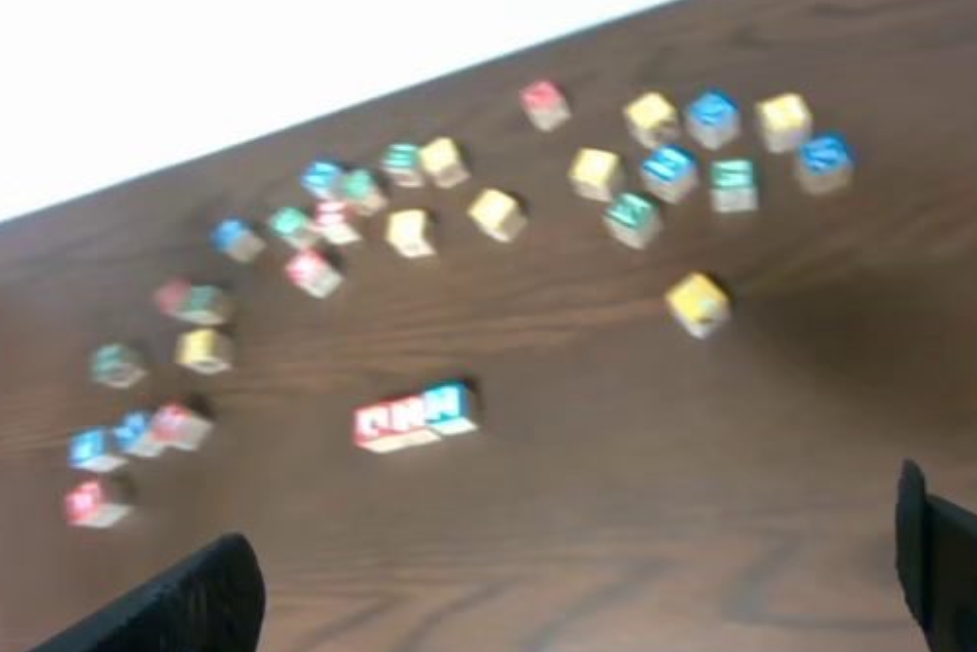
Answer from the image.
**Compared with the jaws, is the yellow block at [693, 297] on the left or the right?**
I'd say right.

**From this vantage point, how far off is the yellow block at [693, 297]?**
Close to 46.8 centimeters.

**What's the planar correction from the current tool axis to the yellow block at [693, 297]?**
You'd move 9.6 centimeters right and 9.7 centimeters down.

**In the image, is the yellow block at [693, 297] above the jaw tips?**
Yes.

